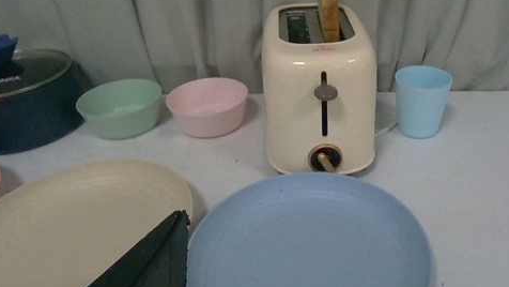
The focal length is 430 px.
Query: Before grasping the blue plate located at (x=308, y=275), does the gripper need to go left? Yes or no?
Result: yes
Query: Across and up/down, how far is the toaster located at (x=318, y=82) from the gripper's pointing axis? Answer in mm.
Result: left by 1mm; down by 124mm
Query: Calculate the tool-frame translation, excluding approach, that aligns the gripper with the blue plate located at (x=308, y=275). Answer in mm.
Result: left by 11mm; down by 256mm
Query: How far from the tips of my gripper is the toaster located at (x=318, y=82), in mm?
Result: ~354mm
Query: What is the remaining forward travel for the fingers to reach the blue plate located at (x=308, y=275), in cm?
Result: ~19.3cm
